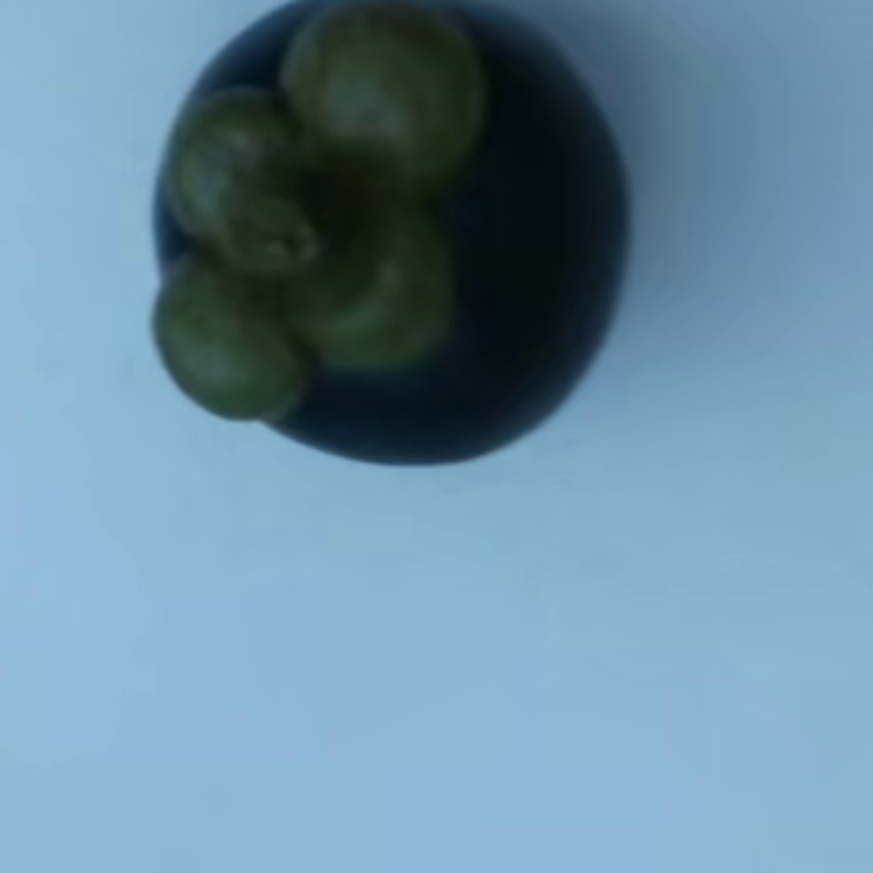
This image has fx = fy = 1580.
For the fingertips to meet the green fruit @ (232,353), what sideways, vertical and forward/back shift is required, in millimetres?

Left 15 mm, up 10 mm and forward 70 mm

